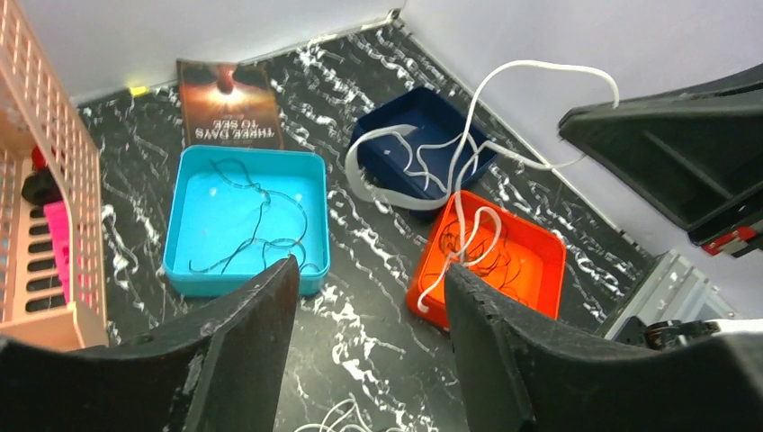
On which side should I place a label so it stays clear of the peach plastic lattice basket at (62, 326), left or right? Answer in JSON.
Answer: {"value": "right"}
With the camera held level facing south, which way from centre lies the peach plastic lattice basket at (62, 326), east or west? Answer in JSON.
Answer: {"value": "east"}
